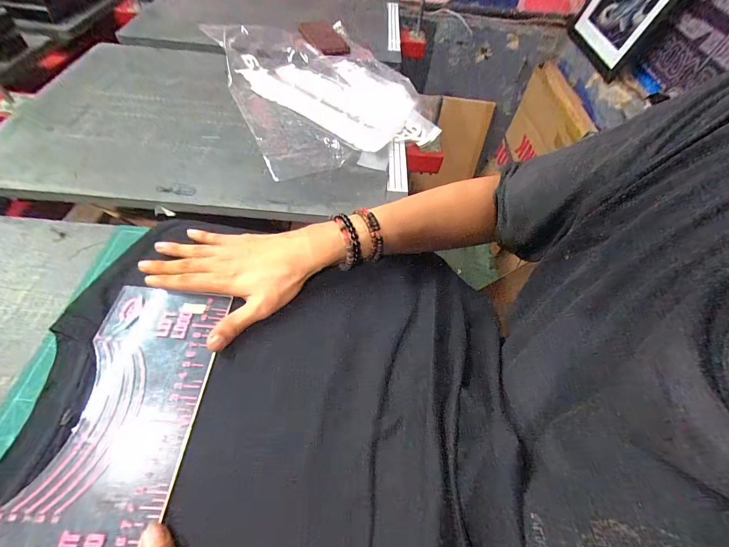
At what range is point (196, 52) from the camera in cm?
67.9

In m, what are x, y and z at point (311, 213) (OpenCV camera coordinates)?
(-0.075, -0.085, 0.444)

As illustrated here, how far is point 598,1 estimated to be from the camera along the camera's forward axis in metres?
1.119

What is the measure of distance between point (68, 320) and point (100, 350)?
5.1 cm

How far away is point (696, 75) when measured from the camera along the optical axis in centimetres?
84.4

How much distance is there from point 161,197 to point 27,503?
1.137 ft

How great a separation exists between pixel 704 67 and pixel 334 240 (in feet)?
3.831

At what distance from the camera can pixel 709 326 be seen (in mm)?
150

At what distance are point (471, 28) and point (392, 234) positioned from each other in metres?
1.248

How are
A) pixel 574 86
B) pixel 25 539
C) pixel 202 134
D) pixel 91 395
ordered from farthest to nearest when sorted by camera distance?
pixel 574 86
pixel 202 134
pixel 91 395
pixel 25 539

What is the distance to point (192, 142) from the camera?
1.698 ft

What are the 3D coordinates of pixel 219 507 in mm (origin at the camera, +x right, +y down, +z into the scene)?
(-114, 183, 245)

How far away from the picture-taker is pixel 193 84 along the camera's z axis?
1.911 ft

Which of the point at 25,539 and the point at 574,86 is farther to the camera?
the point at 574,86

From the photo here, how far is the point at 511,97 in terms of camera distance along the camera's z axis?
1.454m

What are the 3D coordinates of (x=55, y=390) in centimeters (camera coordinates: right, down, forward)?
(-27.6, 10.5, 27.9)

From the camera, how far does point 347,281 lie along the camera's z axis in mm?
362

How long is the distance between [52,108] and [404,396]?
703 millimetres

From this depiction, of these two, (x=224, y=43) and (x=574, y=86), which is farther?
(x=574, y=86)

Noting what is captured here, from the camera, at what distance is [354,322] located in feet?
1.125

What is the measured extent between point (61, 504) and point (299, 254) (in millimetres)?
267

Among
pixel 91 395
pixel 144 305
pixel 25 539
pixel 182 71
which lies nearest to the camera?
pixel 25 539

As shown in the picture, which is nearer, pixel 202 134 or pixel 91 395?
pixel 91 395
